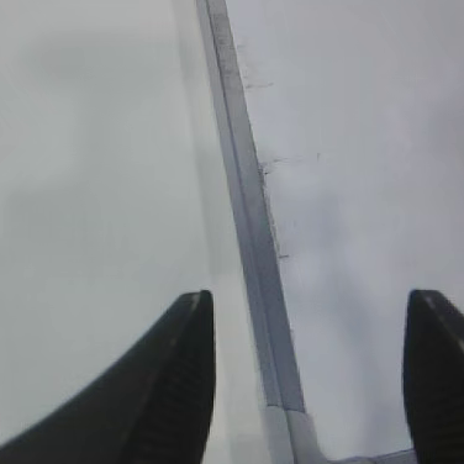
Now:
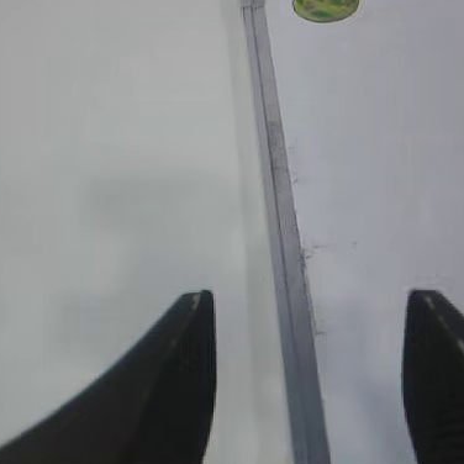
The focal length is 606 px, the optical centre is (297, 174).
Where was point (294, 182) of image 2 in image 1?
[246, 86]
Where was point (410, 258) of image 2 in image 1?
[378, 168]
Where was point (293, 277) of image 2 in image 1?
[251, 196]
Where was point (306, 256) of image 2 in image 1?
[265, 171]
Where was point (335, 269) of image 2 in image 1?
[297, 185]
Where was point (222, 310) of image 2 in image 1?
[176, 238]
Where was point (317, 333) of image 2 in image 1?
[282, 257]
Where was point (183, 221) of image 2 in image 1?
[122, 138]
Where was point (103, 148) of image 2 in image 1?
[19, 54]
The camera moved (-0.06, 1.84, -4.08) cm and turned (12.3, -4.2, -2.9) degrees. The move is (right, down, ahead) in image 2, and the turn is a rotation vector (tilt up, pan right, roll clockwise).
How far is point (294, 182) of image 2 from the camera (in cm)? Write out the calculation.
Same point in image 1: (246, 86)
Lens distortion: small
Without the rotation = (246, 86) rotated by (-12.3, 4.2, 2.9) degrees = (292, 216)
Shift in y = 216 − 182 = 34 px
Pixels from centre = 216 − 174 = 42 px
Depth = (focal length × move down − pixels from centre × move ahead) / shift = (606 × 1.84 − 42 × (-4.08)) / 34 = (1115.04 − (-171.36)) / 34 = 1286.4 / 34 = 37.8 cm
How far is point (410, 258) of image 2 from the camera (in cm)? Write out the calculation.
Same point in image 1: (378, 168)
Lens distortion: small
Without the rotation = (378, 168) rotated by (-12.3, 4.2, 2.9) degrees = (423, 306)
Shift in y = 306 − 258 = 48 px
Pixels from centre = 306 − 174 = 132 px
Depth = (focal length × move down − pixels from centre × move ahead) / shift = (606 × 1.84 − 132 × (-4.08)) / 48 = (1115.04 − (-538.56)) / 48 = 1653.6 / 48 = 34.4 cm
